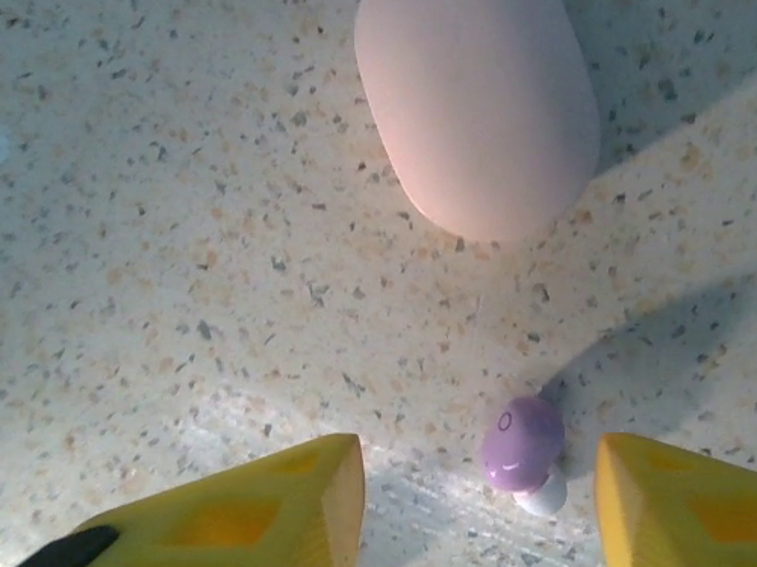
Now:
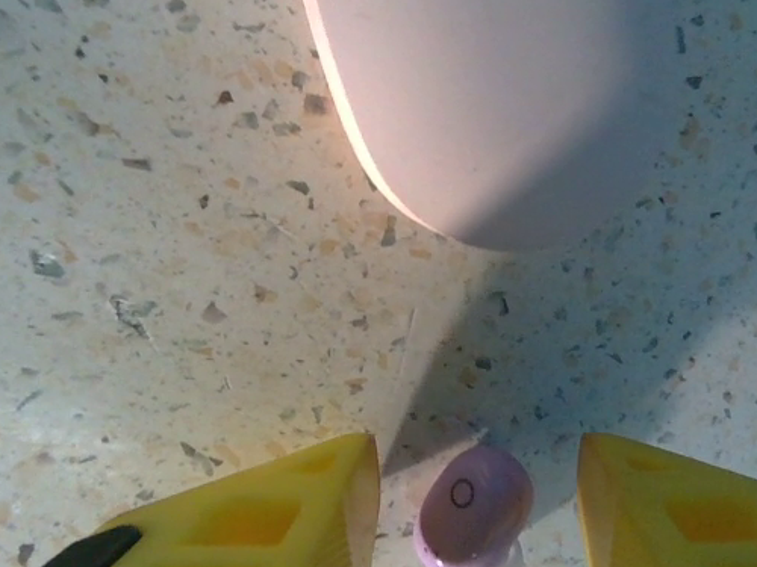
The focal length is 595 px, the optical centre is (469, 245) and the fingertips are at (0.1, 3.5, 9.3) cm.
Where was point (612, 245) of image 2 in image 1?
[631, 249]
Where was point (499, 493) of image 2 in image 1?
[533, 427]
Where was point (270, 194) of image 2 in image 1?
[387, 220]
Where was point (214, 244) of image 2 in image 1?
[358, 251]
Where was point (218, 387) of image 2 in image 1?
[362, 340]
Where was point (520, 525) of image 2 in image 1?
[551, 457]
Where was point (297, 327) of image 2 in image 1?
[406, 304]
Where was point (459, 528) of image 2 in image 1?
[502, 446]
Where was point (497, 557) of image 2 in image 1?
[532, 478]
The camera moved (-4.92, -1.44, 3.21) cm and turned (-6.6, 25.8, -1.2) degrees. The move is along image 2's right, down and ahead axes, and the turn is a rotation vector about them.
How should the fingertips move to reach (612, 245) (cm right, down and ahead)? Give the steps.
Match in image 1: (631, 249)
Lens distortion: small
Without the rotation = (631, 249) rotated by (6.6, -25.8, 1.2) degrees = (358, 180)
Shift in x = 358 - 612 = -254 px
Pixels from centre = 358 - 469 = -111 px
Depth = (focal length * move right - pixels from centre * move ahead) / shift = (595 * (-4.92) - (-111) * 3.21) / (-254) = (-2927.4 - (-356.31)) / (-254) = -2571.09 / (-254) = 10.1 cm
Right of the camera = (x - centre x) * depth / focal length = (612 - 469) * 10.1 / 595 = 2.4 cm
Down from the camera = (y - centre y) * depth / focal length = (245 - 245) * 10.1 / 595 = 0.0 cm
Offset = (right, down, depth) - fingertips = (2.4, 0.0, 10.1) - (0.1, 3.5, 9.3) = (2.3, -3.5, 0.8) cm
Would closing now pinch that exact spot? no
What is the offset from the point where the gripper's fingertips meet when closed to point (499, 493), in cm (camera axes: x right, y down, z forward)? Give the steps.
Match in image 1: (533, 427)
Lens distortion: small
Without the rotation = (533, 427) rotated by (6.6, -25.8, 1.2) degrees = (255, 360)
Shift in x = 255 - 499 = -244 px
Pixels from centre = 255 - 469 = -214 px
Depth = (focal length * move right - pixels from centre * move ahead) / shift = (595 * (-4.92) - (-214) * 3.21) / (-244) = (-2927.4 - (-686.94)) / (-244) = -2240.46 / (-244) = 9.2 cm
Right of the camera = (x - centre x) * depth / focal length = (499 - 469) * 9.2 / 595 = 0.5 cm
Down from the camera = (y - centre y) * depth / focal length = (493 - 245) * 9.2 / 595 = 3.8 cm
Offset = (right, down, depth) - fingertips = (0.5, 3.8, 9.2) - (0.1, 3.5, 9.3) = (0.4, 0.3, -0.1) cm
Would closing now pinch that exact spot? yes
